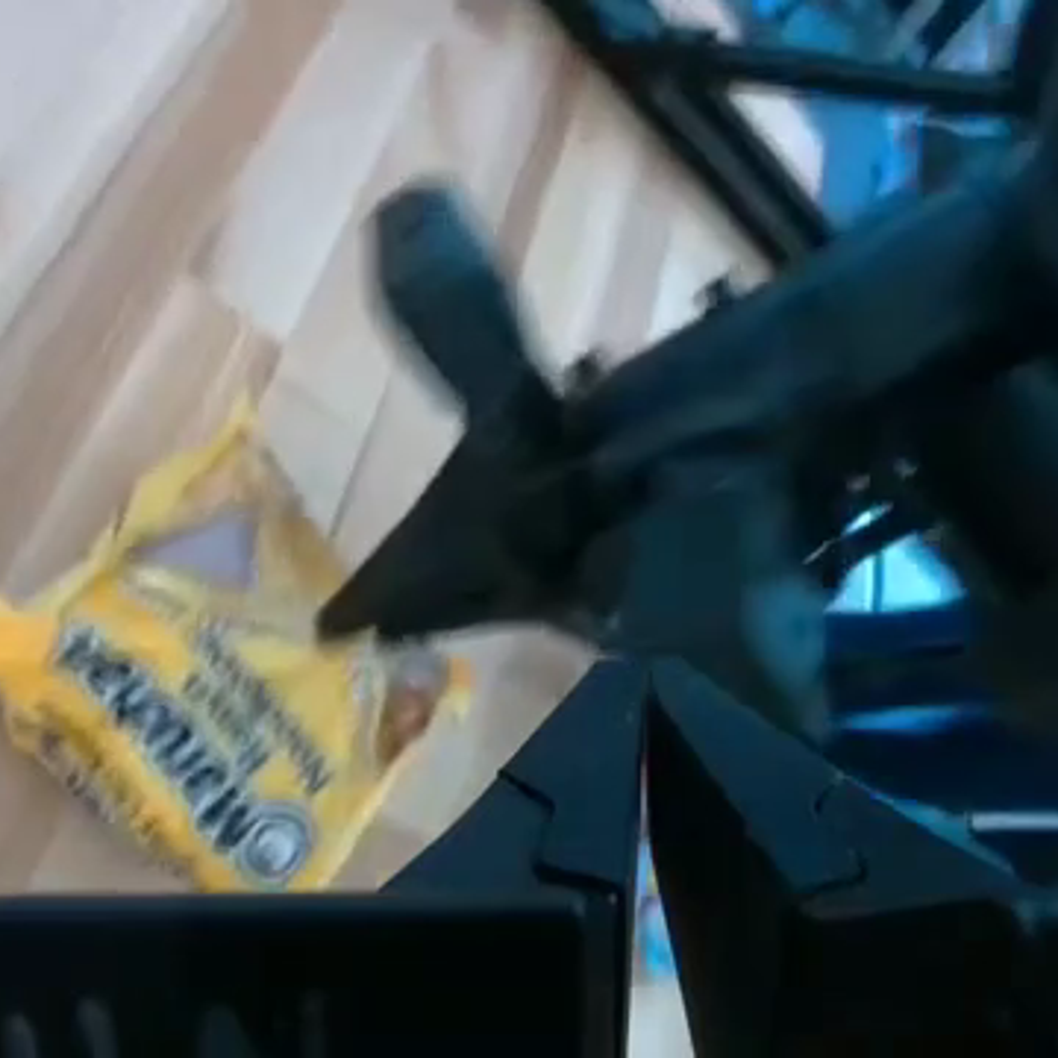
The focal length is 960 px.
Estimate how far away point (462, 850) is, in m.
0.063
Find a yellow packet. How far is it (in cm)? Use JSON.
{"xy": [224, 730], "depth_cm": 25.8}
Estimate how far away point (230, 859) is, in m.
0.252
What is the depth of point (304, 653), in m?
0.279
